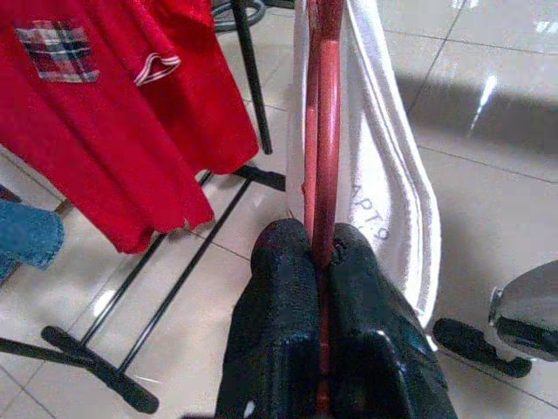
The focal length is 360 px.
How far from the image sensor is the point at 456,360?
751 millimetres

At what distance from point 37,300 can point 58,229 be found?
0.659 m

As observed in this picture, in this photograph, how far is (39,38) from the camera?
0.477 m

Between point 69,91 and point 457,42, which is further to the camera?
point 457,42

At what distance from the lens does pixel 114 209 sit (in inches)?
27.93

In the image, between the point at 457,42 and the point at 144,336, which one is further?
the point at 457,42

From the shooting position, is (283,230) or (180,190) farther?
(180,190)

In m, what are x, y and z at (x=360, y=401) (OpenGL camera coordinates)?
(0.013, -0.033, -0.061)

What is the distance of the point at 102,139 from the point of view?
609mm

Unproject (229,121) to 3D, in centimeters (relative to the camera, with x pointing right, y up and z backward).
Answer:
(-12.5, 19.6, -80.8)

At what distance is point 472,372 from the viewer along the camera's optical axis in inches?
28.98

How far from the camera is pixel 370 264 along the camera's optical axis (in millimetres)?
71

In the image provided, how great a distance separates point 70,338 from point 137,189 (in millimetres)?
484

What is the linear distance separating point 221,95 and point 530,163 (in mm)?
854

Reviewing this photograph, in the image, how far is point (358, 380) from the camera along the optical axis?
0.200 feet

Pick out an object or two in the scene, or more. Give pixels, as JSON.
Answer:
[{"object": "red bar", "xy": [325, 165]}]

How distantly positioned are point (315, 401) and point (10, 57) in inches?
24.43

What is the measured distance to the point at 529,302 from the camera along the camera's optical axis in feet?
1.483
